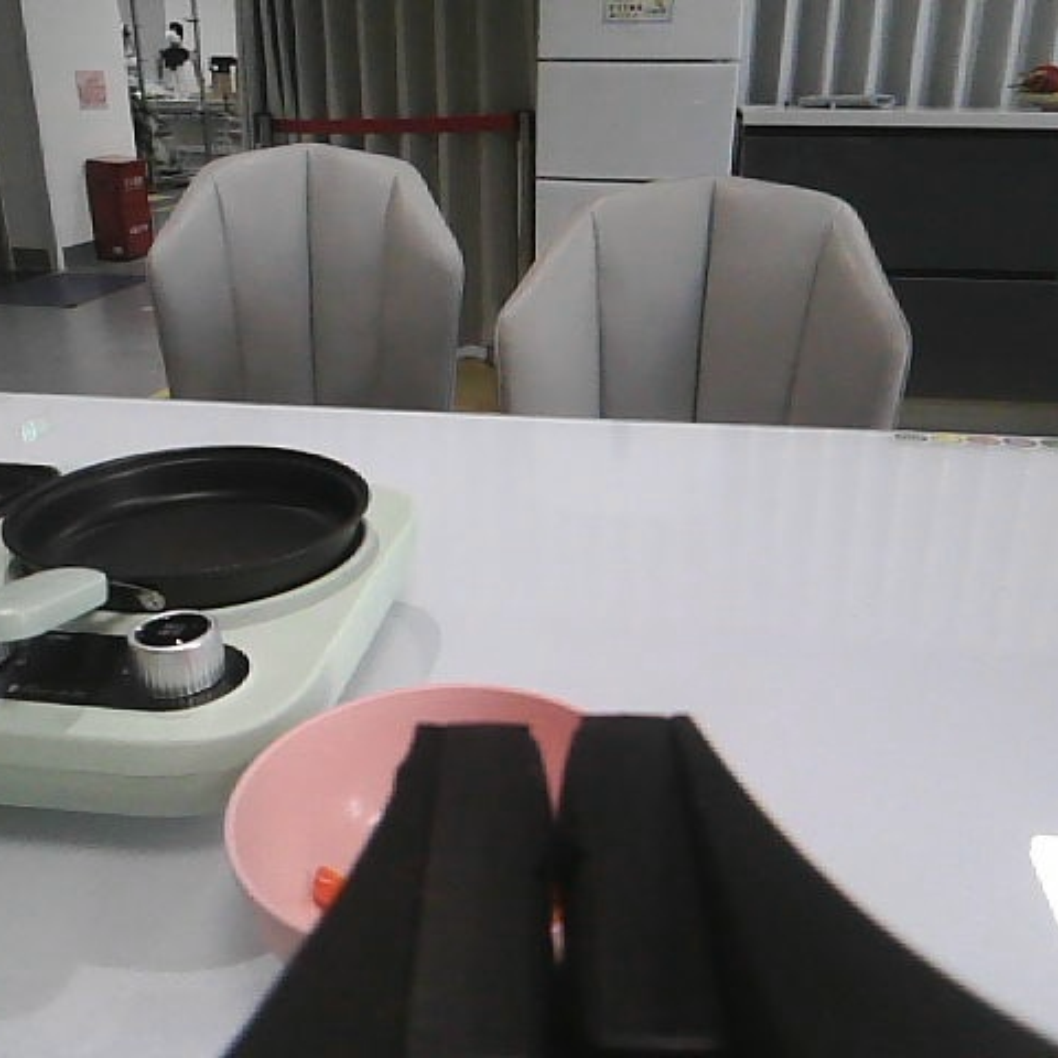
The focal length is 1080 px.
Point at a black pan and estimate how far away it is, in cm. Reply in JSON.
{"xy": [206, 527], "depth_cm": 55.0}
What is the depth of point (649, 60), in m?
3.081
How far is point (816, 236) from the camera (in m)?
1.285
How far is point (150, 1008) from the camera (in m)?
0.338
